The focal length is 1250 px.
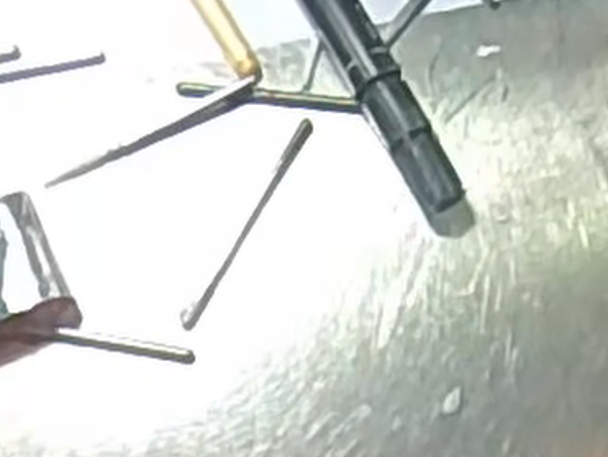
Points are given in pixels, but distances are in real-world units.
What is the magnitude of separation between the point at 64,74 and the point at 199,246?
43mm

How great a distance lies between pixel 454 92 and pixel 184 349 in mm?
70

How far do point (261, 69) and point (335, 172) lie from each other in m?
0.03

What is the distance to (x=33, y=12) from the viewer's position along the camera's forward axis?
0.24 m

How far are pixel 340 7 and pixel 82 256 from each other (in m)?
0.07

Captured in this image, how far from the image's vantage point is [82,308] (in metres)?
0.22

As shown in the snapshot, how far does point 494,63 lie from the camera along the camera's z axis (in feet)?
0.78

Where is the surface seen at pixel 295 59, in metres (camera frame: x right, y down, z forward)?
(-0.002, -0.032, 0.237)

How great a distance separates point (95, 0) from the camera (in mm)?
241

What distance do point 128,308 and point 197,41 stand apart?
5.3 cm

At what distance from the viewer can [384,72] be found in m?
0.23

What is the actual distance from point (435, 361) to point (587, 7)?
7.6 centimetres

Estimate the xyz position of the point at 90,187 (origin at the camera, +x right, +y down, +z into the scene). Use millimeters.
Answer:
(-39, -8, 228)

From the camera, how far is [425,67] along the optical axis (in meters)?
0.23

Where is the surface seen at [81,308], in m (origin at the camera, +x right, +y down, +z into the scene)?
(-0.040, 0.014, 0.222)

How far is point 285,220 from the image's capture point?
227 millimetres

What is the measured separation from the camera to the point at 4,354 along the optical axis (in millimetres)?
217

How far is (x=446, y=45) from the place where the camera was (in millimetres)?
237
